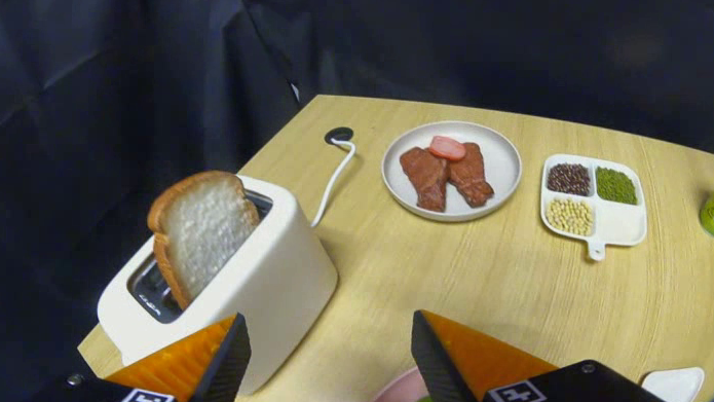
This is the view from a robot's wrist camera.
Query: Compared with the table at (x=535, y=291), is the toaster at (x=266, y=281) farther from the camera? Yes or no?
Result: No.
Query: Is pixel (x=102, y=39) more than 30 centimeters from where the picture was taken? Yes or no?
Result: Yes.
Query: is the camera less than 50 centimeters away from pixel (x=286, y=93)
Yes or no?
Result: No.
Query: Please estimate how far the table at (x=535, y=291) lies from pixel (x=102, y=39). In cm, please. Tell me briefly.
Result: Around 95.9 centimeters.
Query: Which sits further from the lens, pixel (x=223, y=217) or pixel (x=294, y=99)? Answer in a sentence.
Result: Pixel (x=294, y=99) is the more distant one.
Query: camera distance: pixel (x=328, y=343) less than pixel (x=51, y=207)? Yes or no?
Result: Yes.
